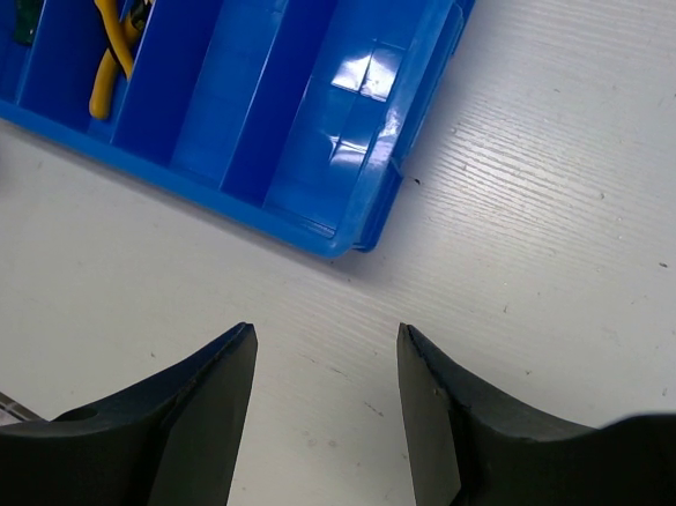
the blue tray at x=276, y=112 ahead of fingertips along the tool axis (cm): 18.3
the blue tray at x=276, y=112 left or right of hand: left
measured fingertip distance to the pliers at x=125, y=34 (cm): 30.5
